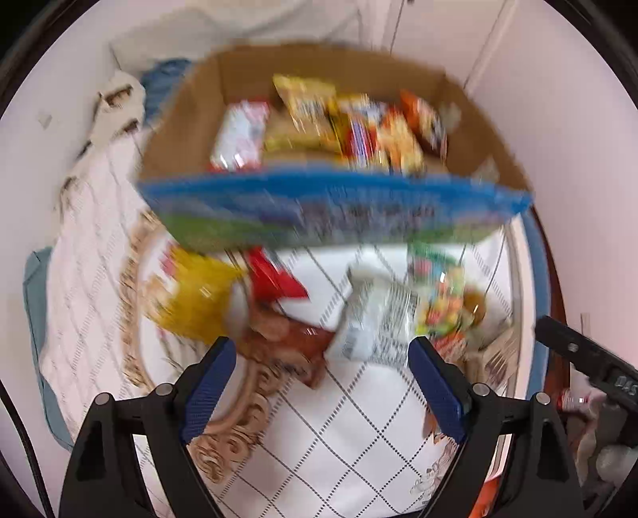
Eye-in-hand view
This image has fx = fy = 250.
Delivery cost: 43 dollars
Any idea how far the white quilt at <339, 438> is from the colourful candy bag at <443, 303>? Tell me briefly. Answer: Looks like 17.7 cm.
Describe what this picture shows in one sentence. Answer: A wide-angle view shows a two-fingered gripper over a white diamond-patterned surface scattered with shiny packets, with an open cardboard box holding more packets behind them.
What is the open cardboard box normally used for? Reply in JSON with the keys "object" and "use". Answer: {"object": "cardboard box", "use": "holding, storing or carrying items"}
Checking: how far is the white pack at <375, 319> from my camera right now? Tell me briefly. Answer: I'd say 22.9 cm.
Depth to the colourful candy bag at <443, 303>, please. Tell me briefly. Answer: Somewhere near 23.5 cm.
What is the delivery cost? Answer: The delivery cost is 43 dollars.
